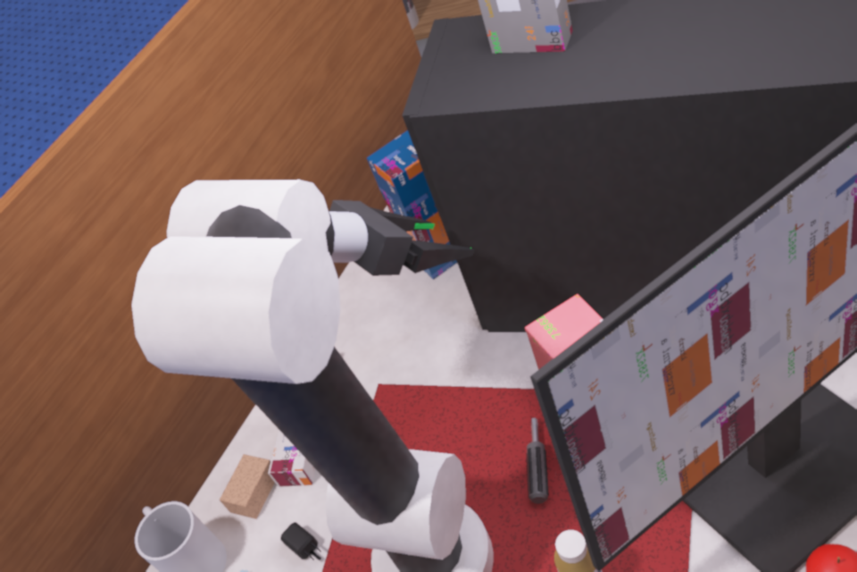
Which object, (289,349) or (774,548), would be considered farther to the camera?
(774,548)

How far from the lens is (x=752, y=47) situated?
0.964m

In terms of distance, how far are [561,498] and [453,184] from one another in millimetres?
390

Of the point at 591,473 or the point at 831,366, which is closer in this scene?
the point at 591,473

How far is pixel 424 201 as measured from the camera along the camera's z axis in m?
1.320

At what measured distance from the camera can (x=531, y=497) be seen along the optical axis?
1.117 m

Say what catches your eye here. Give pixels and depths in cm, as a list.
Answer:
- plug (300,542): 115.7 cm
- screwdriver (536,467): 113.4 cm

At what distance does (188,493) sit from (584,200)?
2.456 feet

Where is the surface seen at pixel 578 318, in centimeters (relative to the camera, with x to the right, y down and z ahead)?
(16.3, 3.6, 104.1)

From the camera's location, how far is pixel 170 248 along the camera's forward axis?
2.310ft

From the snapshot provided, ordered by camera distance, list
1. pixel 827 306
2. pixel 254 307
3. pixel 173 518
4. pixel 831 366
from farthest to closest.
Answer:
pixel 173 518
pixel 831 366
pixel 827 306
pixel 254 307

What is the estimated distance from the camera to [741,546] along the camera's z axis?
1.021 m

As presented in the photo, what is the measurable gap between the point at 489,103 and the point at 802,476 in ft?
1.754

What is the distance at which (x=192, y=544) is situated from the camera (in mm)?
1130

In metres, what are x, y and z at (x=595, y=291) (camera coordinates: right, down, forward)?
(0.212, 0.007, 1.208)

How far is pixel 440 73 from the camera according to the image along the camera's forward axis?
3.546 ft

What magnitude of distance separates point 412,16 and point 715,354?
1.418 meters

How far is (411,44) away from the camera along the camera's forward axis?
171.2 cm
